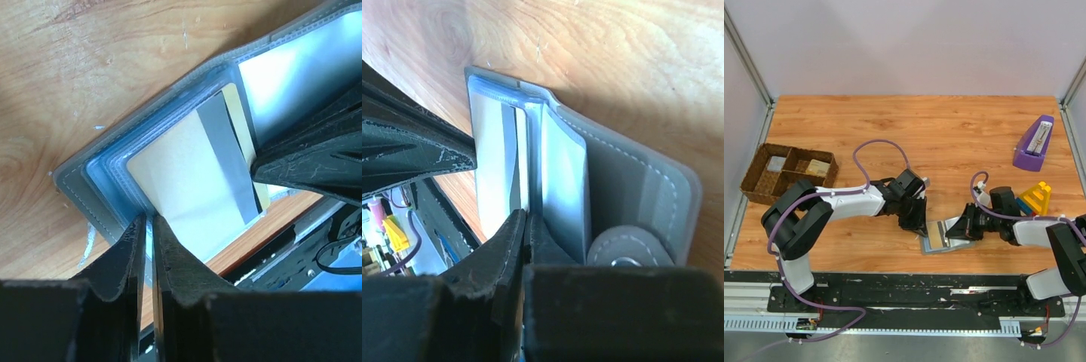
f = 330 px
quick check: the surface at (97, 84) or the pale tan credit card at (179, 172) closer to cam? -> The surface at (97, 84)
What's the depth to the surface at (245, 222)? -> Approximately 19.0cm
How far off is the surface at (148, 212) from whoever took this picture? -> Approximately 14.2cm
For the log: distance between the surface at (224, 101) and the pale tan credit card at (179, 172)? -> Approximately 3.5cm
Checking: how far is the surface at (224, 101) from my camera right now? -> Approximately 13.5cm
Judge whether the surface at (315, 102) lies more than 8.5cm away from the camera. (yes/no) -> Yes
